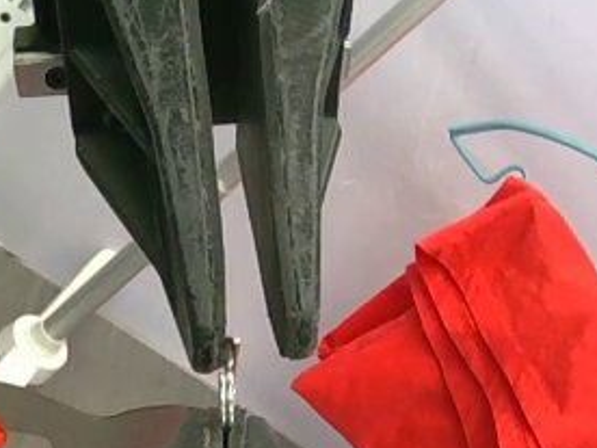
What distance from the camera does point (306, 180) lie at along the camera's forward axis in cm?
14.6

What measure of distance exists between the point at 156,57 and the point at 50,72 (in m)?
0.06

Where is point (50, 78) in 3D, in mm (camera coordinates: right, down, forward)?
(-56, -32, 192)

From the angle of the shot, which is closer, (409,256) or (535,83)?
(535,83)

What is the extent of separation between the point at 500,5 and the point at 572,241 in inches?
8.48

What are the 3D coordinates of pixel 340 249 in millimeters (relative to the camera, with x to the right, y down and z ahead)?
(42, 29, 885)

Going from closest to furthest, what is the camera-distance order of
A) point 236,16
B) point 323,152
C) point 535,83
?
point 323,152, point 236,16, point 535,83

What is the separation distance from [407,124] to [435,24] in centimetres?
9.3

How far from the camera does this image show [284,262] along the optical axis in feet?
0.47

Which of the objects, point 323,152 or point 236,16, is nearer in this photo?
point 323,152

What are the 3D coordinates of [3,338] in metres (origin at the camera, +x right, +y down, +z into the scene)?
(-0.256, 0.099, 0.714)

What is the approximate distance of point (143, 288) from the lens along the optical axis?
898 mm

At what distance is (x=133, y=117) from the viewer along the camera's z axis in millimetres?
159

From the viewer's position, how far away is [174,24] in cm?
14.4

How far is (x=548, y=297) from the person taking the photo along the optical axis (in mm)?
663

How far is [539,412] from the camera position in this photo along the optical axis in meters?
0.64

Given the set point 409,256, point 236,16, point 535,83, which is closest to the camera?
point 236,16

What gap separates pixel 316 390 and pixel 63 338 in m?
0.23

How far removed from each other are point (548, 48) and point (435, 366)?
0.29 m

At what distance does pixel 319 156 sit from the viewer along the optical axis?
0.15 metres

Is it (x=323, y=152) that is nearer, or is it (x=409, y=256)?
(x=323, y=152)

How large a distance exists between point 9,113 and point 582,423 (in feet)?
1.86

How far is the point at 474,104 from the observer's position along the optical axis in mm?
801
